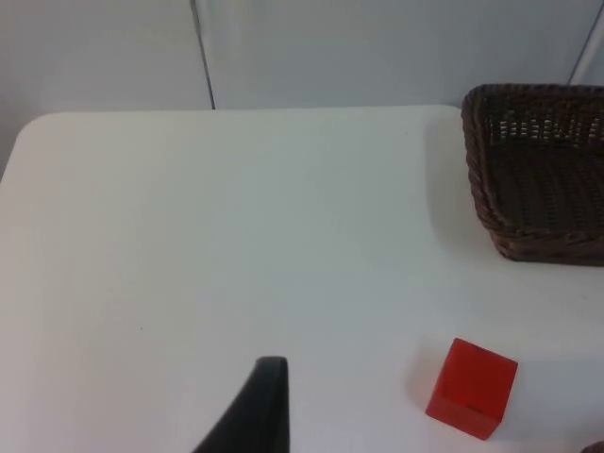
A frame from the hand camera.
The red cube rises 5.0 centimeters from the table.
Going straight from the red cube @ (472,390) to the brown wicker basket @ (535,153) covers 29.1 centimeters.
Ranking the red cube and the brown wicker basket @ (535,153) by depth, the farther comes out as the brown wicker basket.
